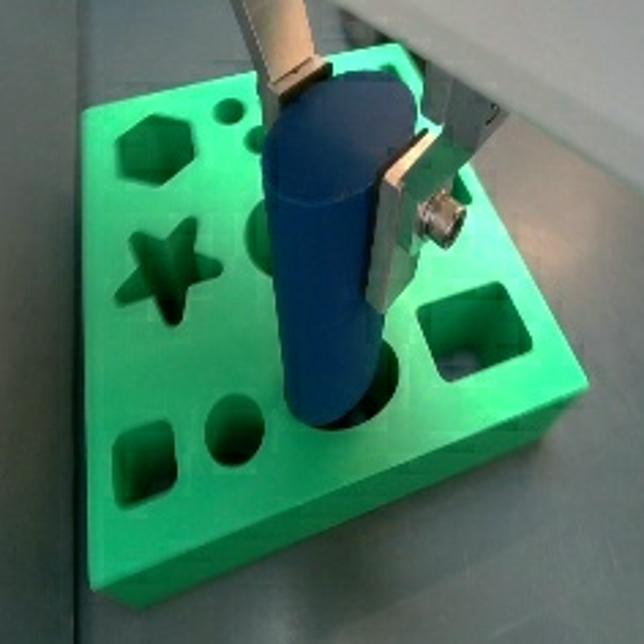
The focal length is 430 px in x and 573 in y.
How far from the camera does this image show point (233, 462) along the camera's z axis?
0.726 ft

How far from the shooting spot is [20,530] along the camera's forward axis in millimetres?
190

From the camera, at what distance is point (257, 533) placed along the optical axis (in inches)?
7.23

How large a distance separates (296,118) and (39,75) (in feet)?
1.03

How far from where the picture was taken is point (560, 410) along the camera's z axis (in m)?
0.22

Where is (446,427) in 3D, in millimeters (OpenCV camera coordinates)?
(56, 36, 193)

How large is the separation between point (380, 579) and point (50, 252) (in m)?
0.25

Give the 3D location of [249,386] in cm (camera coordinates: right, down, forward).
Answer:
(-3.4, 2.2, 19.8)

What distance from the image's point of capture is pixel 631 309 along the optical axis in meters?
0.29

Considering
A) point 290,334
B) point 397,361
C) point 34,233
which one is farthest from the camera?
point 34,233

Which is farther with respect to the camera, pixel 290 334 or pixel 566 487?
pixel 566 487

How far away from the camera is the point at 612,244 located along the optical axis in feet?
1.02

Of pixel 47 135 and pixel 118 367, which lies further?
pixel 47 135

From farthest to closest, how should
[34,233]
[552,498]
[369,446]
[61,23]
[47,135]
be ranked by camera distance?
[61,23] > [47,135] > [34,233] > [552,498] > [369,446]

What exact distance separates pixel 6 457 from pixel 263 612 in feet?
0.44

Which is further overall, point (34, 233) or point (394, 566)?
point (34, 233)

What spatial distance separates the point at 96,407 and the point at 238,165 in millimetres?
133

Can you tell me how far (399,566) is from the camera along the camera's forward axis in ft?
0.70

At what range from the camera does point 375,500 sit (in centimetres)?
21.1

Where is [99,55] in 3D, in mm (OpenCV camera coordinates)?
(-206, -185, 388)

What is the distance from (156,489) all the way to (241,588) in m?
0.06

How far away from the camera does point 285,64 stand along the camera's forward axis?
0.418ft

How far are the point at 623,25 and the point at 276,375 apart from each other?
0.541ft
